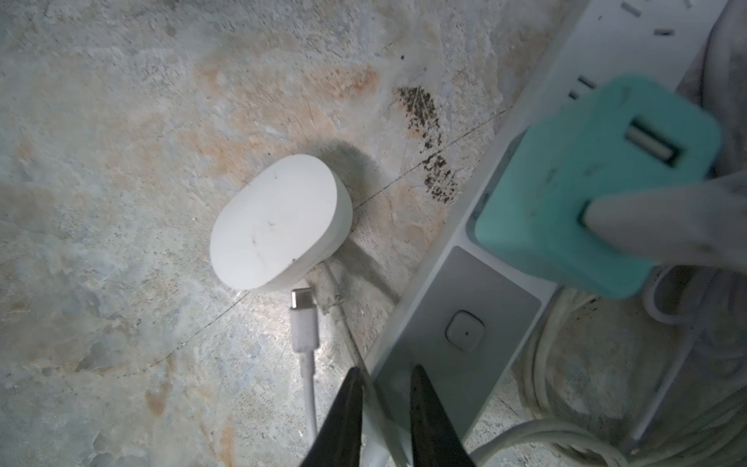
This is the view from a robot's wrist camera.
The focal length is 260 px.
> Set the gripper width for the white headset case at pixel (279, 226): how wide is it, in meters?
It's about 0.042 meters across.
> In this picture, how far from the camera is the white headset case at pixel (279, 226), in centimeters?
Maybe 9.9 centimeters.
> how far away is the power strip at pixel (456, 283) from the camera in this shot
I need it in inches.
Depth: 3.9 inches.
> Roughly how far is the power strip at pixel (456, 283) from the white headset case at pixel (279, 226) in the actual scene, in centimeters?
Around 7.0 centimeters, point to point.
